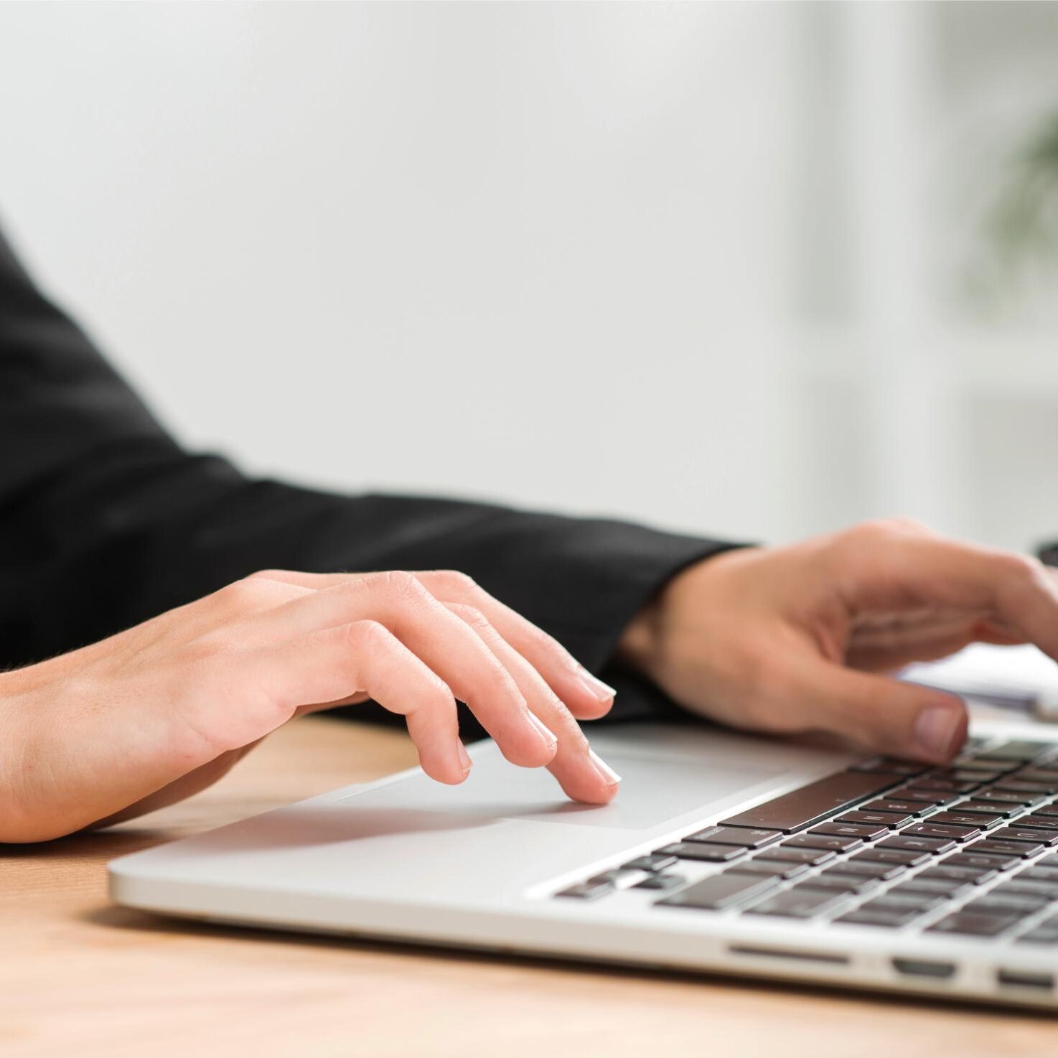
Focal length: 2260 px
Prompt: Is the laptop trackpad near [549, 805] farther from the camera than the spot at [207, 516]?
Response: No.

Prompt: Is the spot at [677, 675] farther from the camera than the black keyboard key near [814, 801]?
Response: Yes.

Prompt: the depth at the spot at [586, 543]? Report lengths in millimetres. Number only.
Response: 800

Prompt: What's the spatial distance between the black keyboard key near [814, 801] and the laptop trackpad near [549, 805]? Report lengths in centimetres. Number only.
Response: 7.1

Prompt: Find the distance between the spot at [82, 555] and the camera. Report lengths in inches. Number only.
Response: 32.8

